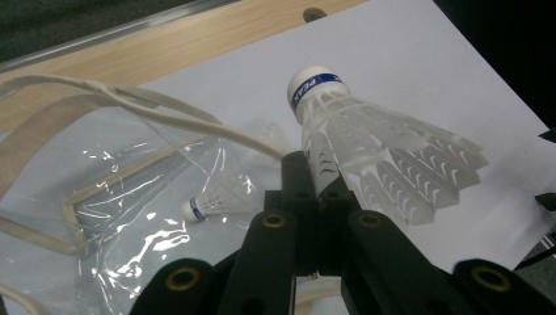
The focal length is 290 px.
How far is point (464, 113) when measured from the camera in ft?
1.620

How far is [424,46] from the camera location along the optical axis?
20.79 inches

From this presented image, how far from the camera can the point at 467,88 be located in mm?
514

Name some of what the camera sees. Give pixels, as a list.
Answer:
- white shuttlecock [367,151]

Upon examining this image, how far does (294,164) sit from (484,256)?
447 mm

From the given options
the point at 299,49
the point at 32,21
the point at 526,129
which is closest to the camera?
the point at 299,49

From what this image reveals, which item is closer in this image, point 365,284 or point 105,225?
point 365,284

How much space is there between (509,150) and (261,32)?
1.552ft

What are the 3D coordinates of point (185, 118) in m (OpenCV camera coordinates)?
(-0.062, -0.026, 0.188)

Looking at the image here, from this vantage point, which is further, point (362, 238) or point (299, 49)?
point (299, 49)

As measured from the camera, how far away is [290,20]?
51.5 centimetres

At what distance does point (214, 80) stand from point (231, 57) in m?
0.050

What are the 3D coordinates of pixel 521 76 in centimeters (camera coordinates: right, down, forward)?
(48.9, -16.2, 56.9)

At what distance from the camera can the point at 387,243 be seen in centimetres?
6.2

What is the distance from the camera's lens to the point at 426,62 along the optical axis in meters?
0.516

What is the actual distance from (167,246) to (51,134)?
165 millimetres

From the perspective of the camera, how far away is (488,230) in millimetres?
426

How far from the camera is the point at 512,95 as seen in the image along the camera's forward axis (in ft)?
1.733
